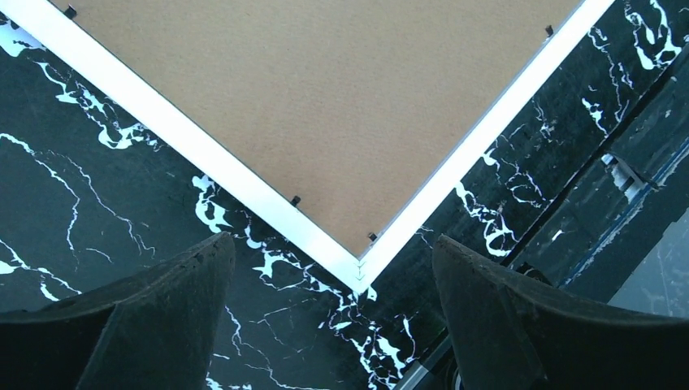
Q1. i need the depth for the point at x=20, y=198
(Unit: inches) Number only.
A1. 7.8

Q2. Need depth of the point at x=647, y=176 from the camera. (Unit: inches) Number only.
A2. 12.6

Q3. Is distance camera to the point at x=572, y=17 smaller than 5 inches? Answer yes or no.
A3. no

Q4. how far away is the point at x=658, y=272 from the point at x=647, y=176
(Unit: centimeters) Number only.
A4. 10.6

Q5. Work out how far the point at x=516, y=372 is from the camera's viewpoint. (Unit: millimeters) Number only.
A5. 80

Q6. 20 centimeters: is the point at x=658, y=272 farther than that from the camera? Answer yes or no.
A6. yes

